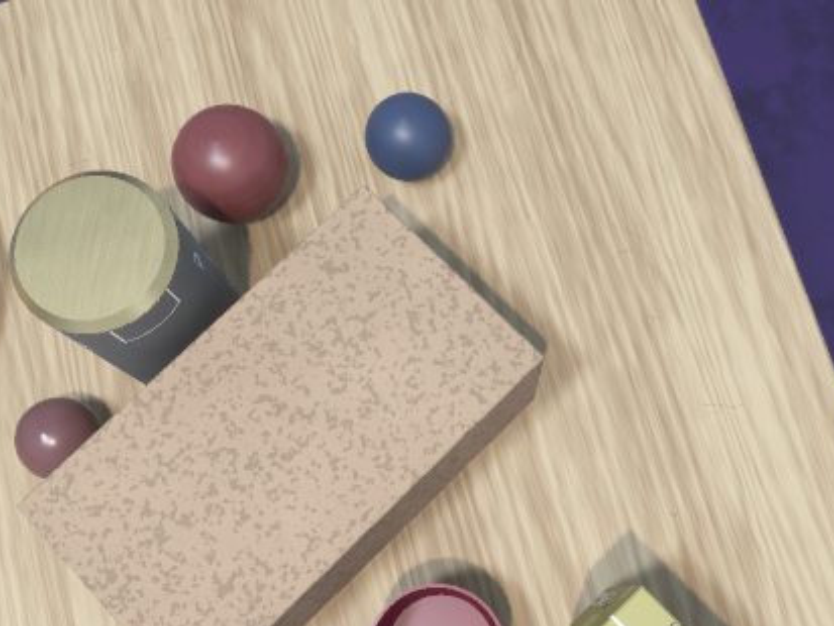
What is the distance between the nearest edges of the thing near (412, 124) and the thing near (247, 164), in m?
0.038
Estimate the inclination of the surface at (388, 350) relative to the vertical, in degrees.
90
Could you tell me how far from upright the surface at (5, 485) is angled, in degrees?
90
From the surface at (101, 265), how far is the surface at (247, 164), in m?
0.108
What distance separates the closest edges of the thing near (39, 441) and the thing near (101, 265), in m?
0.024
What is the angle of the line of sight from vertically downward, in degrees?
17
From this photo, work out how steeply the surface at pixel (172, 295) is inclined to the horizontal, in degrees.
89
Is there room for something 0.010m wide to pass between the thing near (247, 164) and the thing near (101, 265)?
yep
